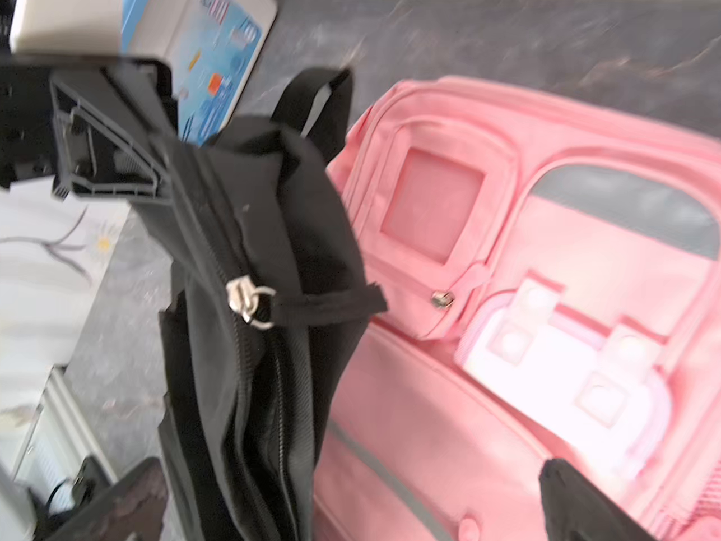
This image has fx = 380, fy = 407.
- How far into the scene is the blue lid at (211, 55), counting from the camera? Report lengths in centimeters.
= 49.4
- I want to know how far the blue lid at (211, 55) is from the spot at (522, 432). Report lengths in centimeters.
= 53.4
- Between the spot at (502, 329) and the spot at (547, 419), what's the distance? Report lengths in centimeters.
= 5.7
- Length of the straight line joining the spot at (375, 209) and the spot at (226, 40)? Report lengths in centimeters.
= 35.6
